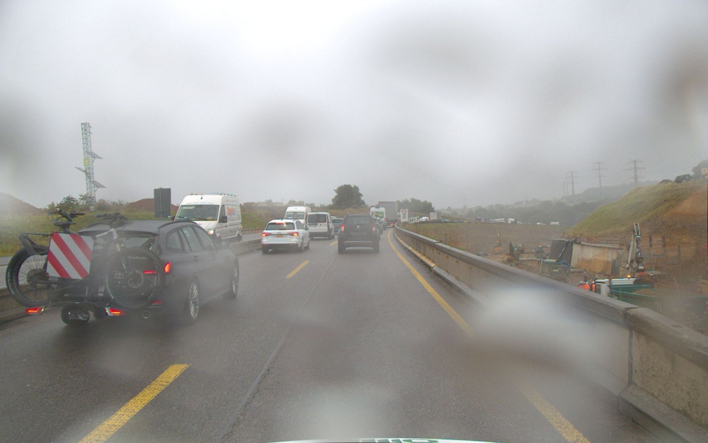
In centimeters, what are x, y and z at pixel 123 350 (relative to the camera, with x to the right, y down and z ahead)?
(-263, 140, 663)

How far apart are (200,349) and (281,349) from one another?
96 cm

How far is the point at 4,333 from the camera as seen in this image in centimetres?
629

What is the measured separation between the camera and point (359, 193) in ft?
102

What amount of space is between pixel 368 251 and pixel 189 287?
713 inches

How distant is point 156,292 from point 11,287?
1.57m

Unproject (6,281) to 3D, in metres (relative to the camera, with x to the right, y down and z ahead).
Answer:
(-3.78, 0.65, 6.37)

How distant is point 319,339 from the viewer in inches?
299

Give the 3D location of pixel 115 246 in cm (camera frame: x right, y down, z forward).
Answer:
(-280, 31, 683)

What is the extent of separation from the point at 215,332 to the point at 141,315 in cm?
96

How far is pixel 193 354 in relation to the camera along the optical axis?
6960 millimetres

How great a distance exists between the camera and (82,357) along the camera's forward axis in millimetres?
6542

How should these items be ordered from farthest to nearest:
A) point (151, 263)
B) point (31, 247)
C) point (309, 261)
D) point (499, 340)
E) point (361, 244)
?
point (361, 244)
point (309, 261)
point (499, 340)
point (151, 263)
point (31, 247)

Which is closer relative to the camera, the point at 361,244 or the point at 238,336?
the point at 238,336

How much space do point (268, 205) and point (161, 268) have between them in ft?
58.8

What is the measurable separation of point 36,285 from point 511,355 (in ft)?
17.0

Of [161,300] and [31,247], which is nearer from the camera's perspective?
[31,247]

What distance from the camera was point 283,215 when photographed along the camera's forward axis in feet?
82.5

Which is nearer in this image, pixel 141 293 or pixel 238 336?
pixel 141 293

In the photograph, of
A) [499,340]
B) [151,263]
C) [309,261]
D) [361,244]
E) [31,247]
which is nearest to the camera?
[31,247]

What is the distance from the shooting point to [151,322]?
23.0 feet

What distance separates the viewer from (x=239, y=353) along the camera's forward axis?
709 centimetres

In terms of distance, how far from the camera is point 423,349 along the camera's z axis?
697 centimetres
